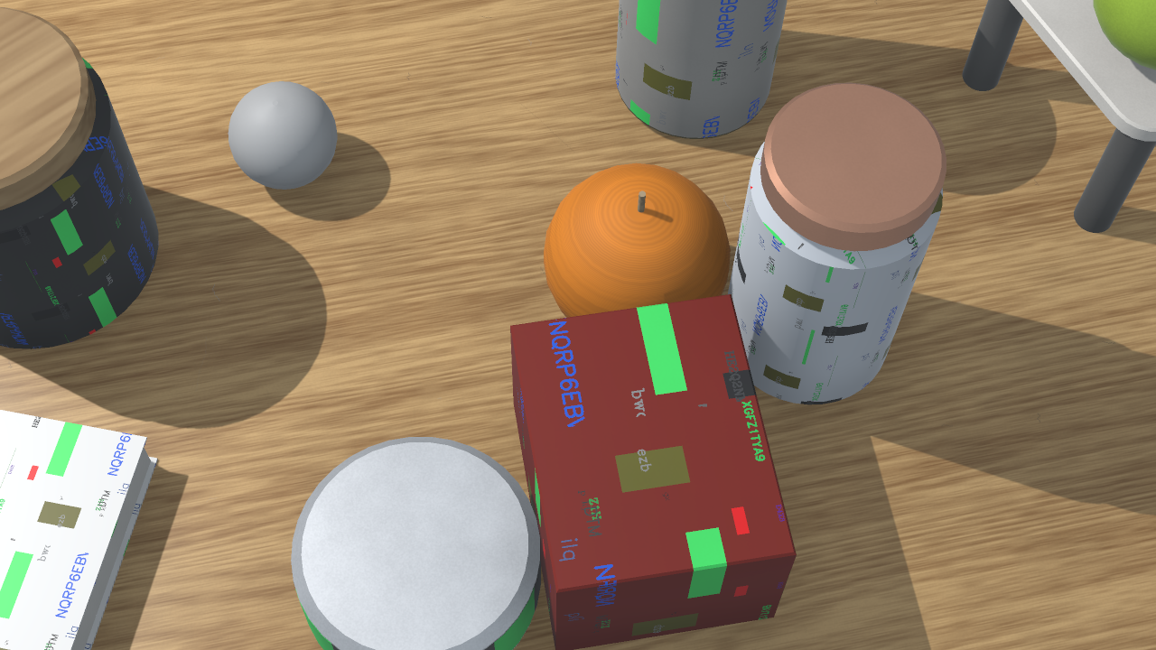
Width of the ball please. (Unit: inches)
Answer:
1.6 in
Compare the depth of the jar located at column 834, row 238 and the ball; which is closer to the camera?
Answer:
the jar
The box located at column 648, row 472 to the jar located at column 834, row 238, how far (inches)?
Answer:
3.8 in
How wide does the jar located at column 834, row 238 measure (inches)?
Answer:
2.5 in
